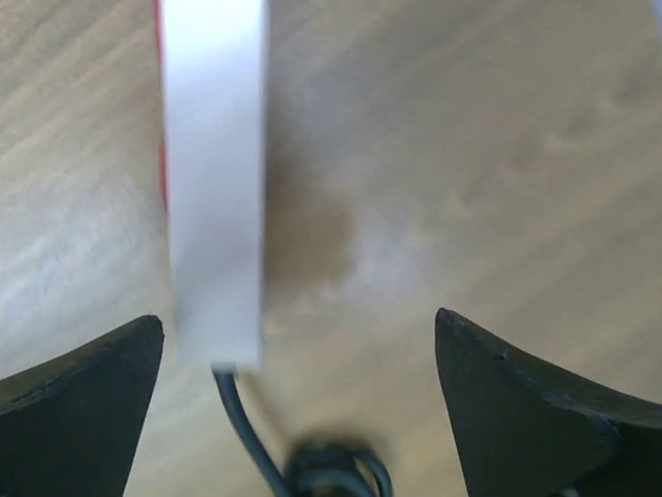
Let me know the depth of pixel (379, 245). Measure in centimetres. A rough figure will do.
Maybe 22 centimetres.
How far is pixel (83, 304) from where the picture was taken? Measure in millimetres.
It's about 197 millimetres away.
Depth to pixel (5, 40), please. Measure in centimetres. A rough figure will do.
The depth is 17 centimetres.
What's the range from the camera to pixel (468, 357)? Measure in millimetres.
Somewhere near 119 millimetres.
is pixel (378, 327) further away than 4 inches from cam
Yes
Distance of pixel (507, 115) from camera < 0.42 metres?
Yes
